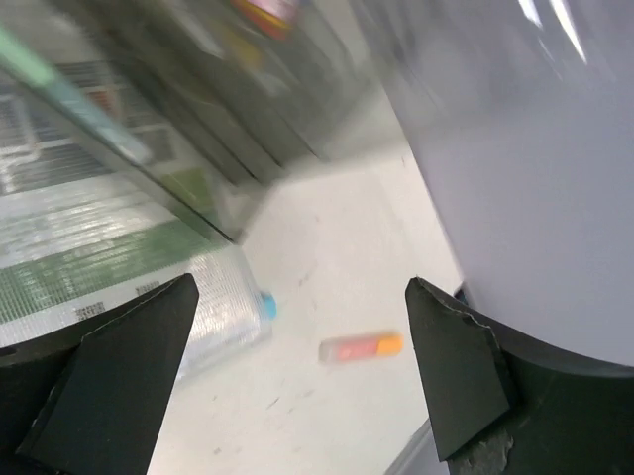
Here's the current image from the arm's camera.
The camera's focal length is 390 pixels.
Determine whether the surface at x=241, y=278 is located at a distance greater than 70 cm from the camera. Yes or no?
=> no
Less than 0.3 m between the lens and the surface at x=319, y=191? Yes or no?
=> no
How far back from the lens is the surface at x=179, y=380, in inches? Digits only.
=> 13.9
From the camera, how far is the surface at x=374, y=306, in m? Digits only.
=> 0.480
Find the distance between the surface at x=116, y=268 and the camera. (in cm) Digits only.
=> 32.5
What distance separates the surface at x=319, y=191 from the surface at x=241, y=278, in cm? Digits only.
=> 13.3
